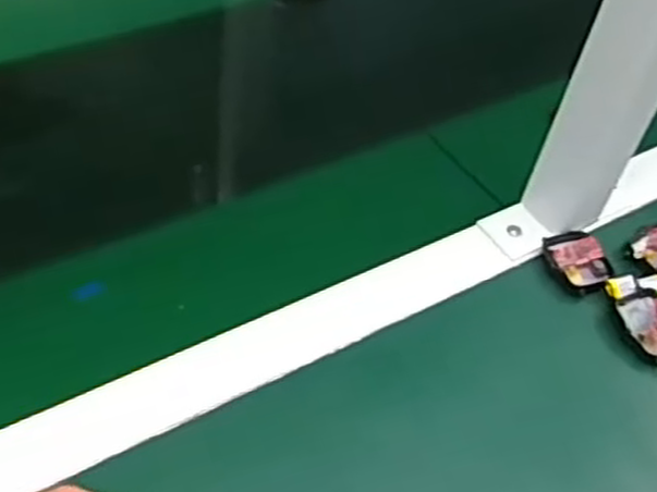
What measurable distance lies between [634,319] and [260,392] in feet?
0.764

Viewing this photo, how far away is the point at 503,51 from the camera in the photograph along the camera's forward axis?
93.3cm

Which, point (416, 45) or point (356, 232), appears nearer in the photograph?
point (356, 232)

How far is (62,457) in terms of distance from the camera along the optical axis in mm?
453

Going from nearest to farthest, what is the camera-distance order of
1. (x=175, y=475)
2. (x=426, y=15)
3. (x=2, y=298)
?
(x=175, y=475), (x=2, y=298), (x=426, y=15)

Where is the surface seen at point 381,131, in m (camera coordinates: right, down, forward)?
(0.065, -0.140, 1.045)

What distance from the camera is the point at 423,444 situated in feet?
1.559

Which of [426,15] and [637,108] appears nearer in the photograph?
[637,108]

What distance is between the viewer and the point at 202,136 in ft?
3.257

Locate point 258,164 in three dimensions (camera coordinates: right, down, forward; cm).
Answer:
(-8.8, -10.2, 107.6)

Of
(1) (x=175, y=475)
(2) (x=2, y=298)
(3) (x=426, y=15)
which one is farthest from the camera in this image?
(3) (x=426, y=15)

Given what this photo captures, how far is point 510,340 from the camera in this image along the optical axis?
1.703 feet

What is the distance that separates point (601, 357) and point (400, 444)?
140 mm

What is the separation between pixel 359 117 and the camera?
1.044 m

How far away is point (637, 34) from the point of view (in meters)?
0.462

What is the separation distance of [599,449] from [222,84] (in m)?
0.613

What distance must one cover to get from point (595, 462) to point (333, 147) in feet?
2.078

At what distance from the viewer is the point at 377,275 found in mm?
570

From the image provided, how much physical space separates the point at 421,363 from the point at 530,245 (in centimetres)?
12.4

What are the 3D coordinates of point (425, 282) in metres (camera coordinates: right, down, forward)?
(0.062, 0.023, 0.557)

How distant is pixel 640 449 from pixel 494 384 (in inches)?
3.43

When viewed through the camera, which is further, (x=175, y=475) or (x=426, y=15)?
(x=426, y=15)

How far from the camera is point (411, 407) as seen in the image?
485 mm
